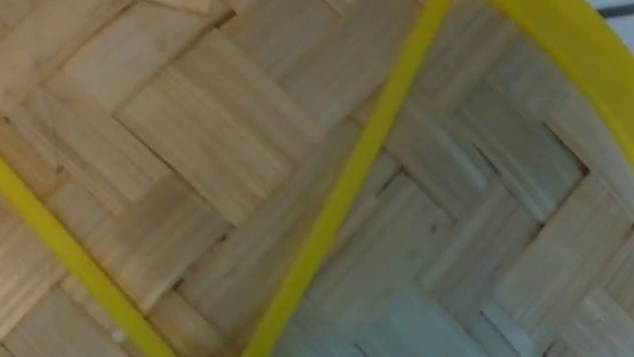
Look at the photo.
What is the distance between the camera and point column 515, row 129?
Approx. 7.1 inches

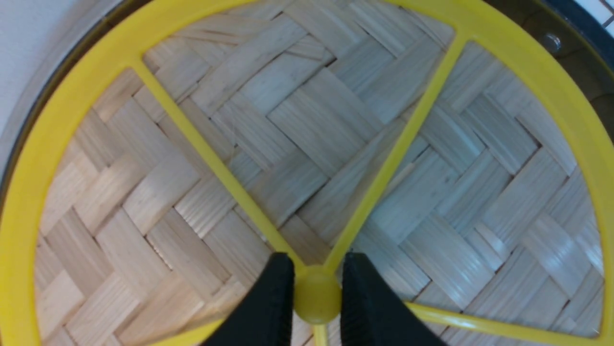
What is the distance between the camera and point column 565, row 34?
Approx. 6.3 inches

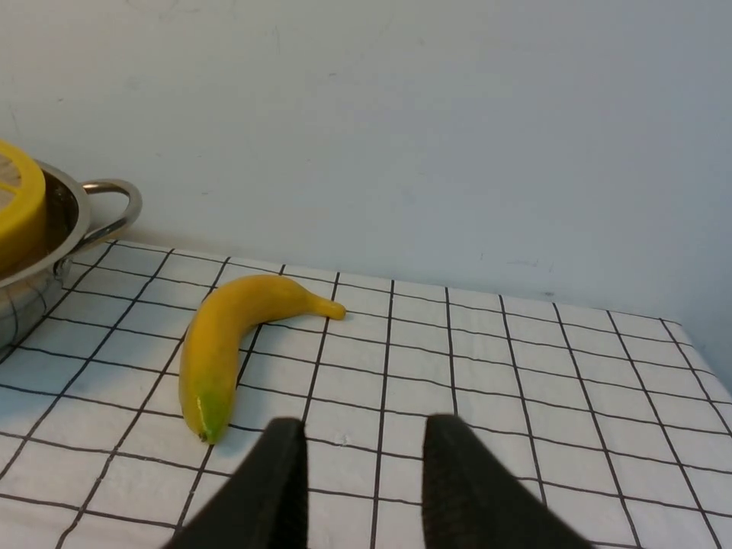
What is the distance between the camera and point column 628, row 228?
Approx. 22.1 inches

